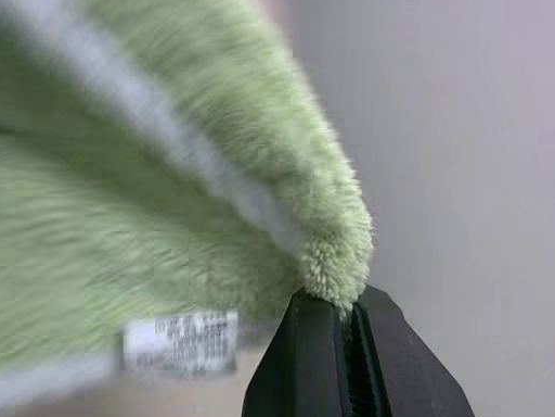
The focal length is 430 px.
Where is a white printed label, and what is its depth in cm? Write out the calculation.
Position in the image: (197, 341)
Edges: (124, 343), (236, 343)
Span in the image = 236 - 124 = 112 px
True span ~ 2.3 cm
Depth = focal length * true span / span in the image = 430 * 2.3 / 112 = 8.8 cm
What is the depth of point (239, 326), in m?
0.09
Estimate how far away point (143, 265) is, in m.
0.09
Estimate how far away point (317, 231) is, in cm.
7.9
